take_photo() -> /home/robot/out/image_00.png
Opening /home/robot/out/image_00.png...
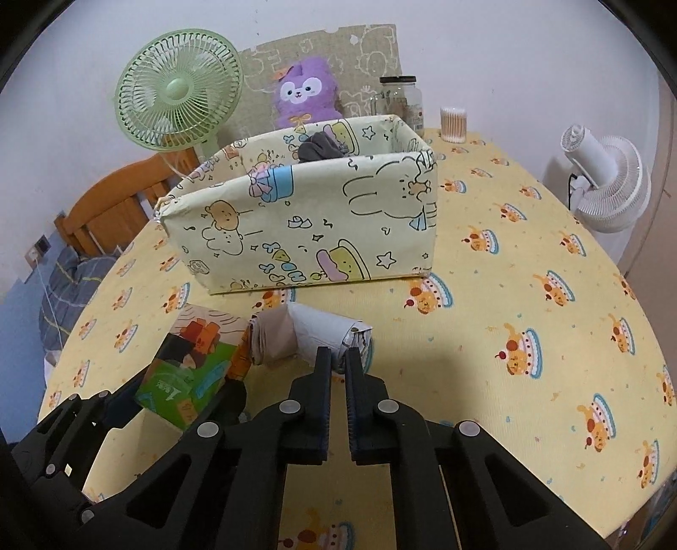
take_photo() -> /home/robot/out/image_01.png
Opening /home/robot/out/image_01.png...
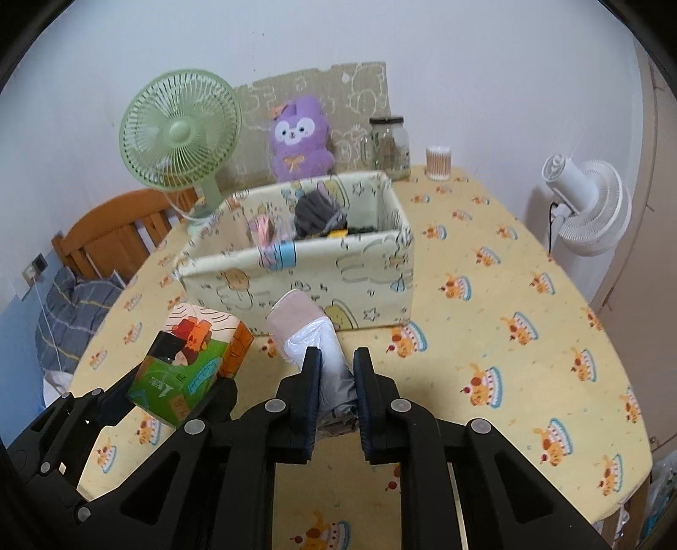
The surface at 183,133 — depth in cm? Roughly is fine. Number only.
30
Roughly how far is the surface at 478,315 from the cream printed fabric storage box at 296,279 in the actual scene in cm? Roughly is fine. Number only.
17
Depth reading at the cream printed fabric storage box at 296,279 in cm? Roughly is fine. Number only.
19
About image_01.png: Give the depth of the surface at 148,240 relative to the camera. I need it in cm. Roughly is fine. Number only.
74
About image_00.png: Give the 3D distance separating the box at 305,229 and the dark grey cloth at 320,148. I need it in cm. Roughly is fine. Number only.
11
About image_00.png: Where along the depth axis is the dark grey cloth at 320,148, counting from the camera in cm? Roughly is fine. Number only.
22
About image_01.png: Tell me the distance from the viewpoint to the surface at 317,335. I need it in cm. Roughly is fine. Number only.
14
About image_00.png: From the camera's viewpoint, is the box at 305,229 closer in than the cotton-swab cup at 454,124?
yes
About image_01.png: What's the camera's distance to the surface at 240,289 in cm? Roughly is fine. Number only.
20
